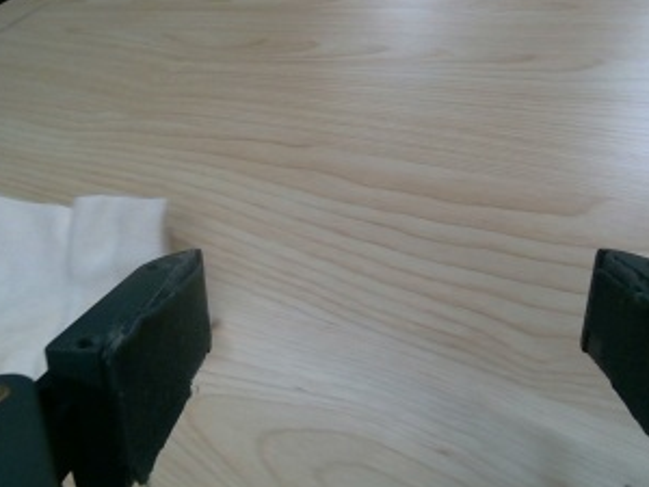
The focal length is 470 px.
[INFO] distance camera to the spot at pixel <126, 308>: 8 centimeters
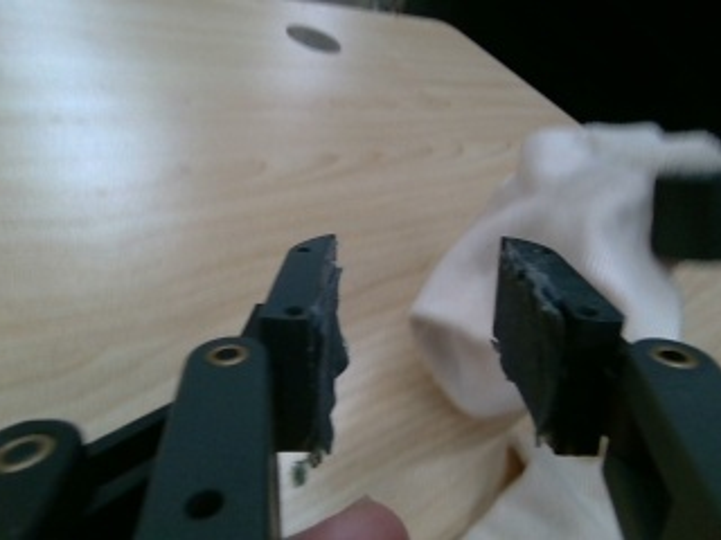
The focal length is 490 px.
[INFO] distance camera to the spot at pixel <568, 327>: 7 centimeters
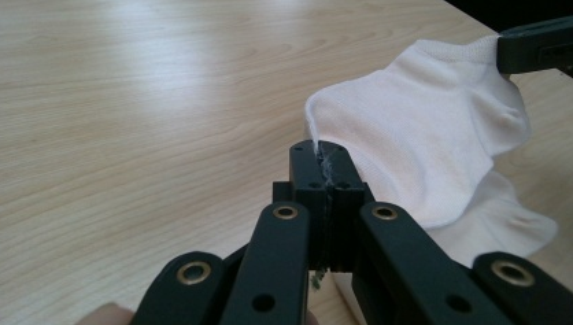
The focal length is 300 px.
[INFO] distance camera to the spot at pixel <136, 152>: 20 centimeters
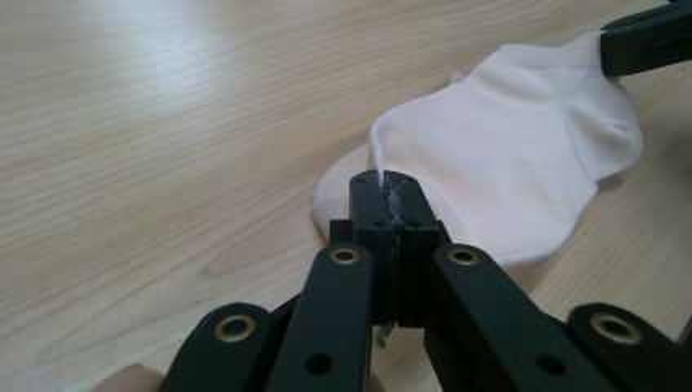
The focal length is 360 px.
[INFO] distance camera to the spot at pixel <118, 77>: 17 centimeters
